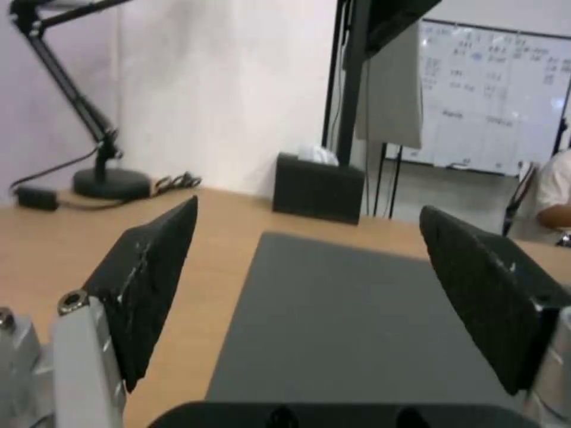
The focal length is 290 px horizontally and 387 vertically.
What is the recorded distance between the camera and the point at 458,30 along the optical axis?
261.6cm

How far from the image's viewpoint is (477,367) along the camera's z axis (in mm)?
290

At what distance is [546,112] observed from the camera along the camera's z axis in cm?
273.5

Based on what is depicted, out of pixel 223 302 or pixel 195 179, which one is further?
pixel 195 179

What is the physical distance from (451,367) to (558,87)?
11.720ft

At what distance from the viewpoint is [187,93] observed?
765mm

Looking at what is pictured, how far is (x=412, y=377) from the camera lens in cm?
26.4

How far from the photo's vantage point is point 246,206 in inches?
27.23

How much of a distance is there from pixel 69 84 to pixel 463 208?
11.103 ft

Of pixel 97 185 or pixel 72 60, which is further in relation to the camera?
pixel 72 60

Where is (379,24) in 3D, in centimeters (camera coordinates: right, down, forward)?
(27.7, -41.9, 83.8)

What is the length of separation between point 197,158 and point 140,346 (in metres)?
0.746

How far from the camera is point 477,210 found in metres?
3.032

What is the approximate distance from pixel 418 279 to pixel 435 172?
2881 millimetres

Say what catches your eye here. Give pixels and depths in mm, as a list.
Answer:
- dark mat [351,321]: 327 mm

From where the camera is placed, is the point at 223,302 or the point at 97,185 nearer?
the point at 223,302

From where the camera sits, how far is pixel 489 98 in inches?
106.83

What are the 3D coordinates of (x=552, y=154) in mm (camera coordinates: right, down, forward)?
(2601, -446, 2774)
